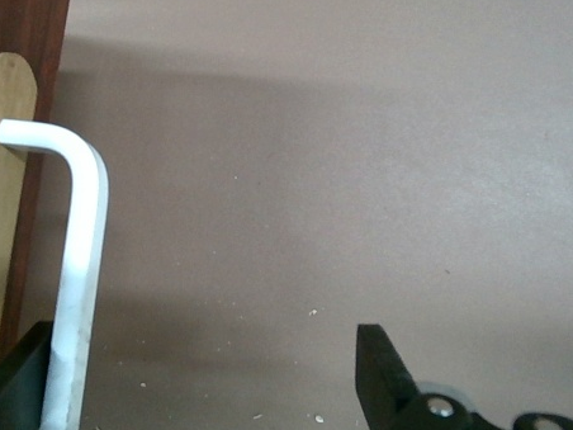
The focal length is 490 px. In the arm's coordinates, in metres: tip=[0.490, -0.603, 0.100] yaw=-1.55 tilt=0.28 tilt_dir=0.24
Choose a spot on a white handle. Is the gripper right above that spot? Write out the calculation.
White handle: at (80, 260)
Going straight down, the gripper lands at: (237, 312)
Error right in the image ≈ -0.032 m
Error up in the image ≈ 0.031 m
Image right, in the arm's axes = (cos(yaw), sin(yaw)) = (cos(-1.55), sin(-1.55)) = (0.021, -1.000)
Image up, in the arm's axes = (-sin(yaw), cos(yaw)) = (1.000, 0.021)
Move = error right · image right + error up · image up = -0.032 · (0.021, -1.000) + 0.031 · (1.000, 0.021) = (0.030, 0.033) m
Target = tip + move = (0.490, -0.603) + (0.030, 0.033) = (0.520, -0.570) m
Length of the move = √(0.030² + 0.033²) = 0.045 m
Lined up (within 0.02 m)? 0.045 ≥ 0.02, so no
